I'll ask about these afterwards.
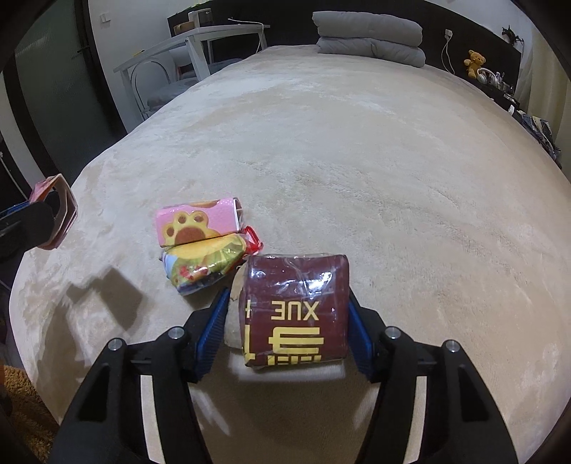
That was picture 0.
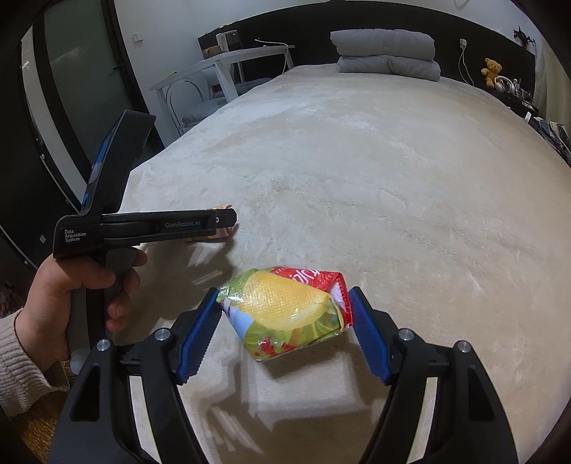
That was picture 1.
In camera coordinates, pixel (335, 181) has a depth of 247mm.
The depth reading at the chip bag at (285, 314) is 100mm.
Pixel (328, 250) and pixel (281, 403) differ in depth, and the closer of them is pixel (281, 403).
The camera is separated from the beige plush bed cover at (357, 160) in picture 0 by 197mm.
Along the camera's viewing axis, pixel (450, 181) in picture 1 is 212mm out.
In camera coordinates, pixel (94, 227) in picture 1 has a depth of 100mm.
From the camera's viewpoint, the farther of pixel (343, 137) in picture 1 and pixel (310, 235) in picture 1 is pixel (343, 137) in picture 1.
